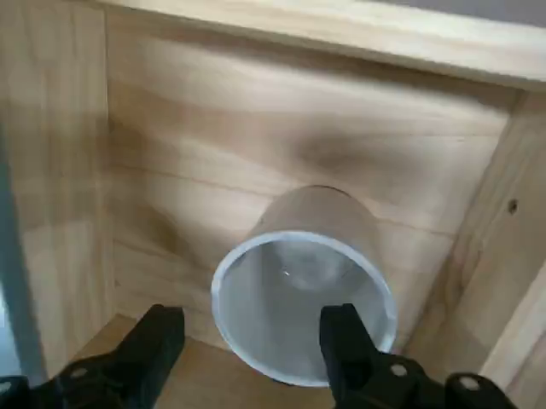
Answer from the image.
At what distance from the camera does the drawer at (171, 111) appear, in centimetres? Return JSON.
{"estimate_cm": 23.4}
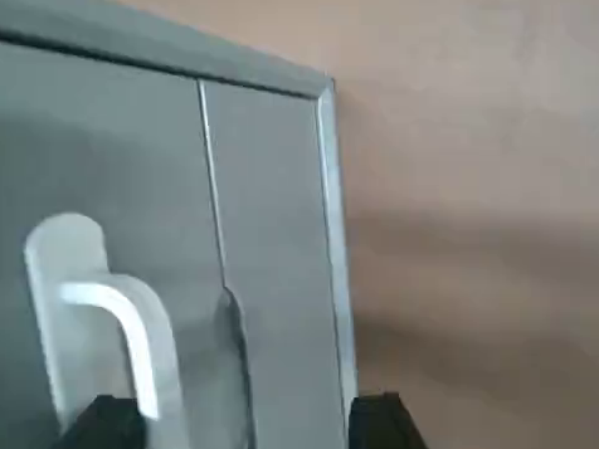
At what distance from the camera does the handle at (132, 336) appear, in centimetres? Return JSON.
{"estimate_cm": 13.7}
